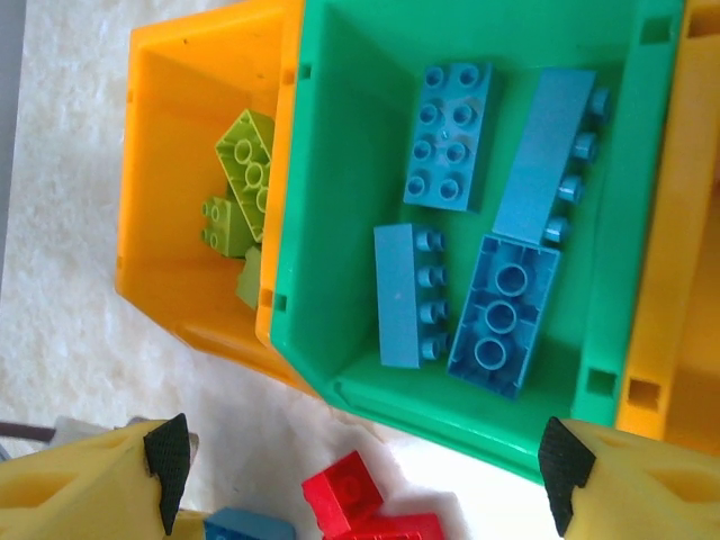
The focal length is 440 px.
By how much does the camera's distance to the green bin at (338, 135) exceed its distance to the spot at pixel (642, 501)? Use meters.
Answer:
0.117 m
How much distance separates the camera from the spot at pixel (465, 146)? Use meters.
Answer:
0.191 m
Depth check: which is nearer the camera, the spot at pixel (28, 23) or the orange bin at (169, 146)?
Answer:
The orange bin at (169, 146)
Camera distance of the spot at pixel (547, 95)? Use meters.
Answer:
0.162 m
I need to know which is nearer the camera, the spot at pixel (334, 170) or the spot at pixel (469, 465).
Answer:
The spot at pixel (334, 170)
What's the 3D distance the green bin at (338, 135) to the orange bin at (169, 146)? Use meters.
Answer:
0.120 m
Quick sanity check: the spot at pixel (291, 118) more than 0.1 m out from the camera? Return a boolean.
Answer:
True
